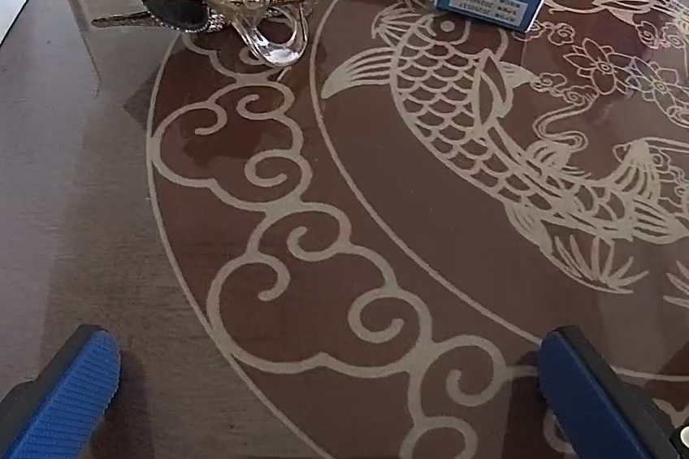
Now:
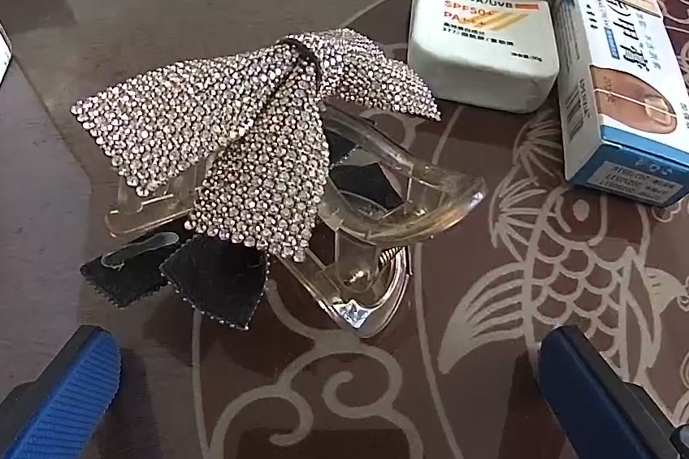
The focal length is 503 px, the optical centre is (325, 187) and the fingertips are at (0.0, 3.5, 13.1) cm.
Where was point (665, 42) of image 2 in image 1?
out of view
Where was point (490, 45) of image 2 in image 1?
out of view
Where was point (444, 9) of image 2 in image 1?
out of view
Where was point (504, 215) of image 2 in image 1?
[383, 24]
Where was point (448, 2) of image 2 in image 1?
out of view
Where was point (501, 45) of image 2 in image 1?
out of view
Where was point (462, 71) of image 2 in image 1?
out of view
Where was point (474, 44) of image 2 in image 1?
out of view
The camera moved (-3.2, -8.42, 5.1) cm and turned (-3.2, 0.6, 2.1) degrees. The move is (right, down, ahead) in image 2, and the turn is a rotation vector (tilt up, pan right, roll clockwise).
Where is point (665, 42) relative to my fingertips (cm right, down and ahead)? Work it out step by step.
Same point in image 1: out of view, so can't triangulate
Estimated depth ≈ 14.4 cm
Right of the camera ≈ 12.1 cm
Down from the camera ≈ -5.2 cm
Offset = (right, down, depth) - fingertips = (12.1, -5.2, 14.4) - (0.0, 3.5, 13.1) = (12.1, -8.7, 1.3) cm
Between the fingers? no
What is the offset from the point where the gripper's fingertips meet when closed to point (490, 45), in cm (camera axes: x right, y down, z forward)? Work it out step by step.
Same point in image 1: out of view, so can't triangulate
Estimated depth ≈ 14.9 cm
Right of the camera ≈ 5.2 cm
Down from the camera ≈ -4.5 cm
Offset = (right, down, depth) - fingertips = (5.2, -4.5, 14.9) - (0.0, 3.5, 13.1) = (5.2, -8.0, 1.8) cm
Between the fingers? no
